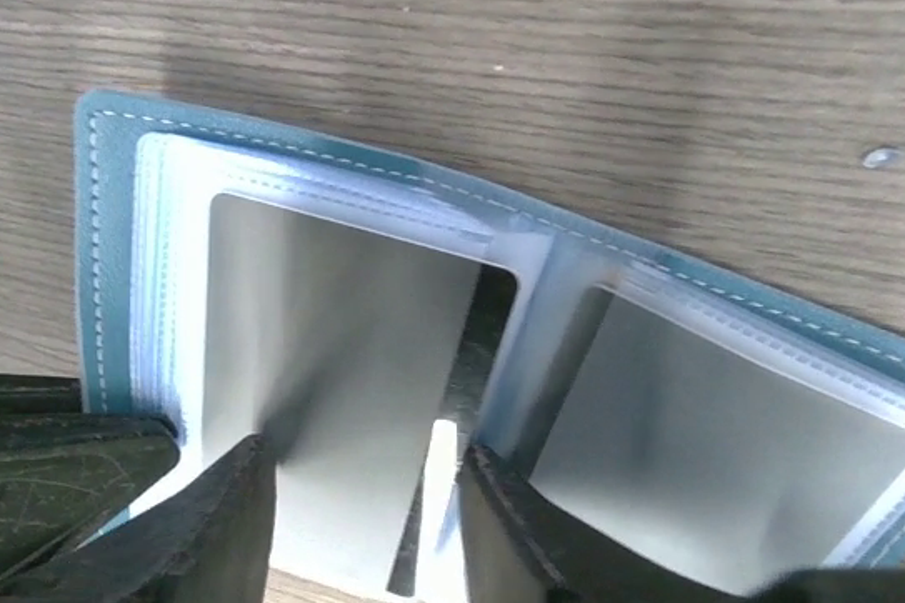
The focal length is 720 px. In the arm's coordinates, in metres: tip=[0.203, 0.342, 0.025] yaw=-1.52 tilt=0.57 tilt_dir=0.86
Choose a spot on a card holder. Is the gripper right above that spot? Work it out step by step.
Card holder: pixel (344, 302)
Where the gripper would land: (366, 460)
Error right in the picture ≈ -0.001 m
Error up in the picture ≈ 0.038 m
Picture right, in the arm's axes = (cos(yaw), sin(yaw)) = (cos(-1.52), sin(-1.52)) = (0.051, -0.999)
Picture up, in the arm's axes = (-sin(yaw), cos(yaw)) = (0.999, 0.051)
Move = error right · picture right + error up · picture up = -0.001 · (0.051, -0.999) + 0.038 · (0.999, 0.051) = (0.038, 0.003) m
Goal = tip + move = (0.203, 0.342) + (0.038, 0.003) = (0.241, 0.345) m
Distance to move = √(0.038² + 0.003²) = 0.038 m
Lined up (within 0.02 m)? 0.038 ≥ 0.02, so no
